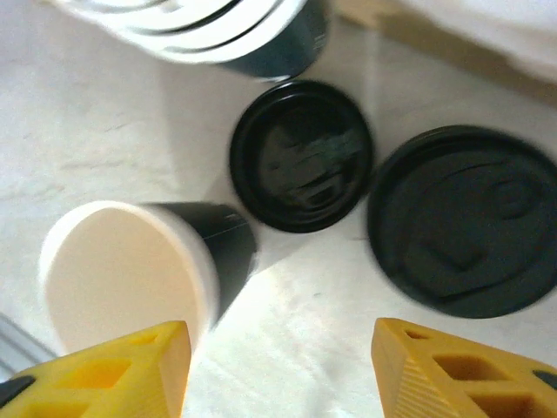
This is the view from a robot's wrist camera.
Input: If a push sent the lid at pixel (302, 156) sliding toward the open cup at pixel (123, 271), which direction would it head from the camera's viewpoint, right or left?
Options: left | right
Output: left
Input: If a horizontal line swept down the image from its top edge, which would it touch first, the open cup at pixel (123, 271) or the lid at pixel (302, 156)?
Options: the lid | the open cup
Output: the lid
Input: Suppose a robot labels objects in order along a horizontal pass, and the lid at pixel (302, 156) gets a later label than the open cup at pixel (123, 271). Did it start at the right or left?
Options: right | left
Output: left
